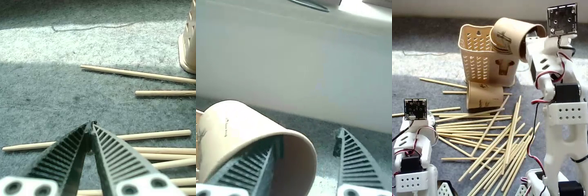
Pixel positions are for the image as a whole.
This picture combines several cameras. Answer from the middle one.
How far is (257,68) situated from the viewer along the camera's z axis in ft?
1.33

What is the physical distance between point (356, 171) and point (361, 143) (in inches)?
14.83

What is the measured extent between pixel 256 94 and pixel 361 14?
288 millimetres

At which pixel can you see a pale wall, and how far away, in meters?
(290, 61), 0.381 meters

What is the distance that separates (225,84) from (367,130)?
0.37 metres

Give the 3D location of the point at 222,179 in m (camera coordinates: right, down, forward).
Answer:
(-0.031, 0.035, 0.079)

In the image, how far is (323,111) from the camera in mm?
457

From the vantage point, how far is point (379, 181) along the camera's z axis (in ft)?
0.27

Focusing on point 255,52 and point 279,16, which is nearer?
point 279,16

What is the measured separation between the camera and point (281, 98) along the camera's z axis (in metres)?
0.45

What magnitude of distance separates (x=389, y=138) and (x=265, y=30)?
385mm

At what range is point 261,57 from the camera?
38.7 cm

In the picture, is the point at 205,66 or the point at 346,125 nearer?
the point at 205,66

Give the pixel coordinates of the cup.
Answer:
(238,127)

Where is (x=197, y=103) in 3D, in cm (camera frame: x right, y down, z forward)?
(-24.0, 1.3, 46.4)

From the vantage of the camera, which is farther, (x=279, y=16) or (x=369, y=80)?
(x=369, y=80)

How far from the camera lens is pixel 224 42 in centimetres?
37.7

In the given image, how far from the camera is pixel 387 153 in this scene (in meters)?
0.42

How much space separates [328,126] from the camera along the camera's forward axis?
461 millimetres
